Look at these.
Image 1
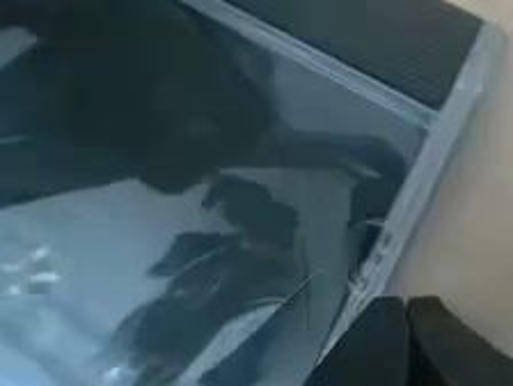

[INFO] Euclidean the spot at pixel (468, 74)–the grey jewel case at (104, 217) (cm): 6.8
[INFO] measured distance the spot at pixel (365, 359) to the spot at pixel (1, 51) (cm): 9.0
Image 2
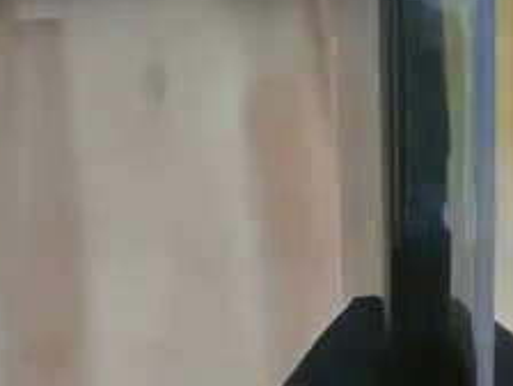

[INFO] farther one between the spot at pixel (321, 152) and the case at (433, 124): spot at pixel (321, 152)
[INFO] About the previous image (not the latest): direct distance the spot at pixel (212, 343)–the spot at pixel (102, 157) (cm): 3.6
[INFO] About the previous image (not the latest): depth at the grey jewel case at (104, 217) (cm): 13.1
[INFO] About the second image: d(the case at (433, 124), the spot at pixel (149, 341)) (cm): 31.5
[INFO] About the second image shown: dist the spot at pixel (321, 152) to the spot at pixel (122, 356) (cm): 15.1
